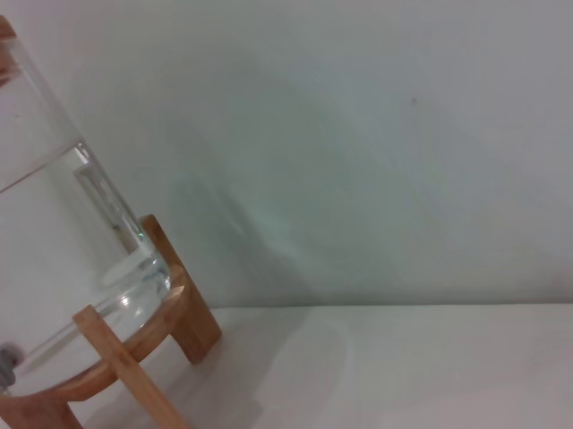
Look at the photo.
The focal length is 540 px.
Q: Depth estimate for the spot at [296, 100], please. Give it in centimetres. Format: JSON
A: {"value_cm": 40.2}
Q: From where the camera sits, does the spot at [282, 325] lie nearer than the spot at [441, 310]? Format: JSON
A: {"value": false}
Q: Checking: how far is the spot at [347, 262] from the spot at [282, 325], in centimetres? Format: JSON
A: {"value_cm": 9.8}
